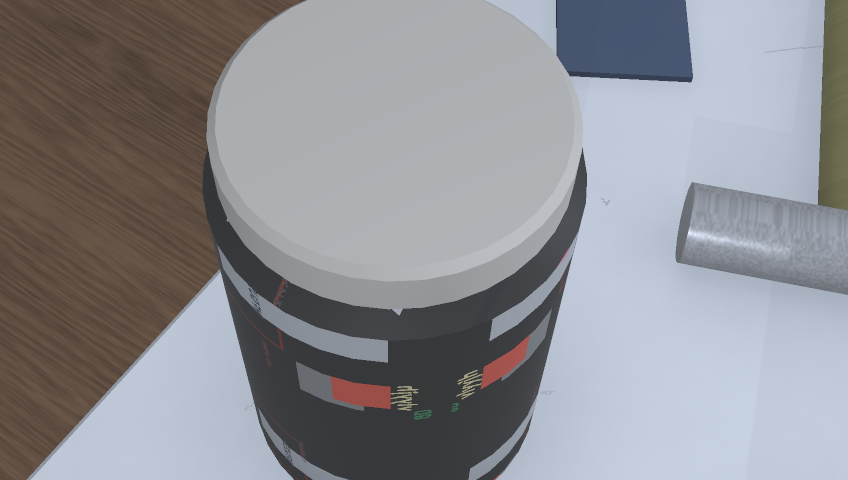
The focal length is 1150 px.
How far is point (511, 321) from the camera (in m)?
0.242
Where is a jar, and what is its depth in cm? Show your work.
Position in the image: (394, 231)
Edge pixels: (213, 240), (576, 240)
Apparent span = 576 - 213 = 363 px
True span: about 7.7 cm
Distance from the camera = focal length * true span / apparent span = 1150 * 7.7 / 363 = 24.4 cm
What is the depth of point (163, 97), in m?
1.314
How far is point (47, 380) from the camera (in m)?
1.125
